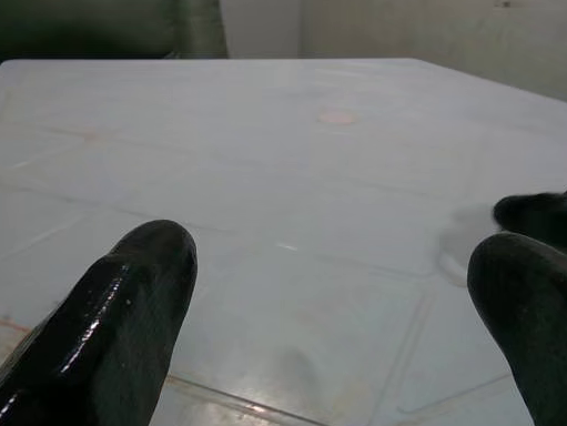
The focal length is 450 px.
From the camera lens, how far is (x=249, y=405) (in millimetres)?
180

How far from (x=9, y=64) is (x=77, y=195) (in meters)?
0.571

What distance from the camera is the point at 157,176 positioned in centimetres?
37.1

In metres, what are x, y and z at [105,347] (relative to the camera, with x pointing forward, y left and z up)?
(0.062, 0.024, -0.018)

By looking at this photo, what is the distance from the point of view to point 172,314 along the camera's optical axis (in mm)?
88

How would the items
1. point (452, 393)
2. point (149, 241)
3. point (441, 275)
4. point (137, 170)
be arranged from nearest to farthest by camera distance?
1. point (149, 241)
2. point (452, 393)
3. point (441, 275)
4. point (137, 170)

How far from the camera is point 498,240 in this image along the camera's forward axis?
9.2 centimetres

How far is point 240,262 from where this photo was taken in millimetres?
267

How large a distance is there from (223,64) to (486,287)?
774mm

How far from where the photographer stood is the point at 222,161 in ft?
1.326

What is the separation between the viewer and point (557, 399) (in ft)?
0.235

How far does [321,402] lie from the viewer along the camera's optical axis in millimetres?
182

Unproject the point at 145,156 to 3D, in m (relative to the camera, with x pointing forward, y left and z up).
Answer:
(0.409, 0.122, 0.050)

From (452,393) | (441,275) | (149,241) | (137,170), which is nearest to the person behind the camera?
(149,241)

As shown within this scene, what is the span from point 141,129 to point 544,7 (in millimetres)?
824

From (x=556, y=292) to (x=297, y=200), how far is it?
27.2 centimetres

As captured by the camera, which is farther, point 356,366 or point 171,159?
point 171,159

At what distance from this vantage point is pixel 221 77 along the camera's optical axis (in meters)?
0.761

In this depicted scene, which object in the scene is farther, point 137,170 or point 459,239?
point 137,170

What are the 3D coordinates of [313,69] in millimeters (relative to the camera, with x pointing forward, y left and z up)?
(799, -54, 255)

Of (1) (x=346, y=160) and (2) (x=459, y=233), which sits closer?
(2) (x=459, y=233)

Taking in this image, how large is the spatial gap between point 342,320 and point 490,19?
38.01 inches
